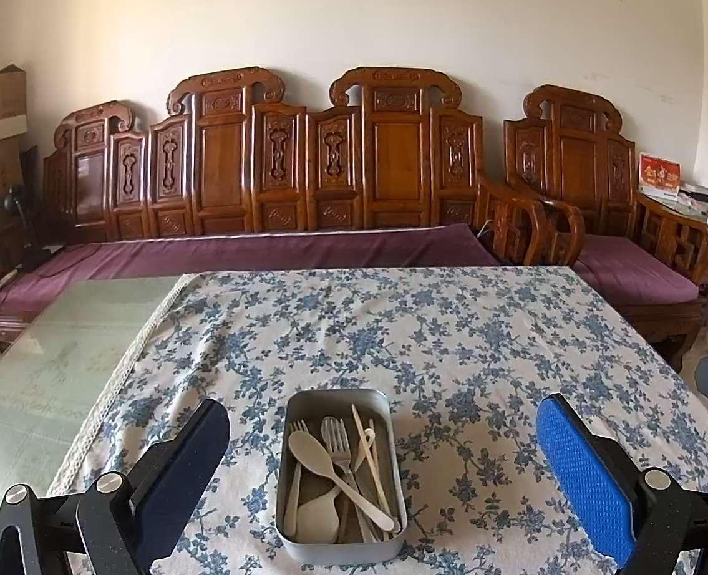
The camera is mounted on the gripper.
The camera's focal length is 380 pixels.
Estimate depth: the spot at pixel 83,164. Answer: 1.43 metres
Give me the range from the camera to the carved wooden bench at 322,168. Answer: 1.45 metres
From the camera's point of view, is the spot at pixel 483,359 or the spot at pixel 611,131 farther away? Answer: the spot at pixel 611,131
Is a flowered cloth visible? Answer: yes
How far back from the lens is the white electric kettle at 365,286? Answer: not in view
